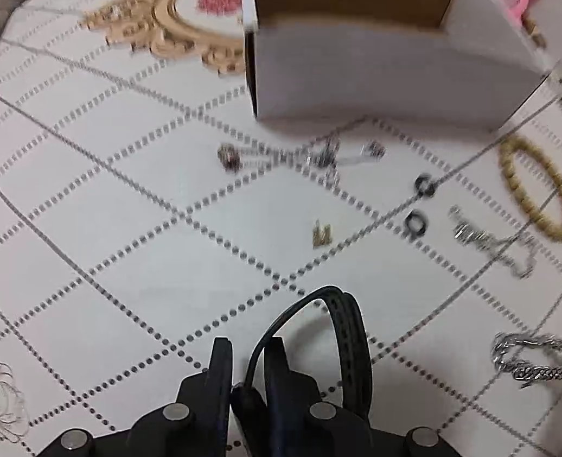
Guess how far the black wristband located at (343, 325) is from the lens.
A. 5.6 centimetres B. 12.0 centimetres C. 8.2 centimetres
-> B.
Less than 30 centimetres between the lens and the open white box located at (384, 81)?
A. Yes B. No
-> A.
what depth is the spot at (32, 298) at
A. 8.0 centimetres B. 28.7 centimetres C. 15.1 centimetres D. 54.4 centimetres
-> C.
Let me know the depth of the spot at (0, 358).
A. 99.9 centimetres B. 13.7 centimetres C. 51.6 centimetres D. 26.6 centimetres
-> B.
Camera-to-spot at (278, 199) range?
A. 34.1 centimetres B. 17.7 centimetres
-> B.
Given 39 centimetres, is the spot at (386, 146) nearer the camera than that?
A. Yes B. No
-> A.
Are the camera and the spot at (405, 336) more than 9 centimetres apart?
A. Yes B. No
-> A.
